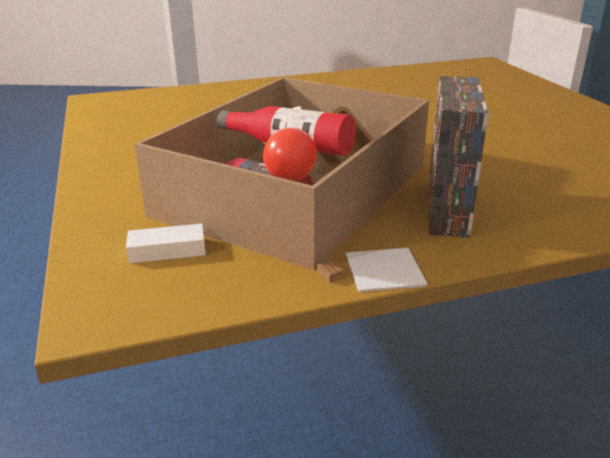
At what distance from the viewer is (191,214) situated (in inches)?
34.25

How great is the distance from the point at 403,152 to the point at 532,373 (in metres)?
0.85

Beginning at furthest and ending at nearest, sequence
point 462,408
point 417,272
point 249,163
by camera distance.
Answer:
point 462,408, point 249,163, point 417,272

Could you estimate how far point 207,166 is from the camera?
810mm

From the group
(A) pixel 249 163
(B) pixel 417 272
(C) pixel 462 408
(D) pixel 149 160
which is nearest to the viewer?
(B) pixel 417 272

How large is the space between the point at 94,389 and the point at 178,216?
2.686ft

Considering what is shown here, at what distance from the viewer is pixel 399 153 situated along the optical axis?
96.6 cm

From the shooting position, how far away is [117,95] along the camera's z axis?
58.08 inches

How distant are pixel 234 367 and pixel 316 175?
0.72m

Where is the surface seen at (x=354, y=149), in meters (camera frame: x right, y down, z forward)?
(0.085, -0.136, 1.034)

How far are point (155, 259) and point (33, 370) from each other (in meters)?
0.96

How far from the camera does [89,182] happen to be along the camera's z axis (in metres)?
1.04

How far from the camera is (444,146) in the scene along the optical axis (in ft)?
2.63

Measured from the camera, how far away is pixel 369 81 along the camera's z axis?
155.9 centimetres

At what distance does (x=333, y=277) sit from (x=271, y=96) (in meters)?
0.50

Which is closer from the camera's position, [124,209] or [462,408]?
[124,209]

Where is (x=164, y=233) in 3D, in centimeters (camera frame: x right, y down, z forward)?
(-19.5, 0.7, 82.8)

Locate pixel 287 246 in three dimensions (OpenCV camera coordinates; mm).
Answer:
(-24, 23, 798)

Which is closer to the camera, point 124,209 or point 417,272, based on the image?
point 417,272

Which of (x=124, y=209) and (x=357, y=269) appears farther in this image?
(x=124, y=209)

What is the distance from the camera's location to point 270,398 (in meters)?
1.47

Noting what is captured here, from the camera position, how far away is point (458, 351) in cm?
161.1

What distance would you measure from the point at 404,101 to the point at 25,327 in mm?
1285
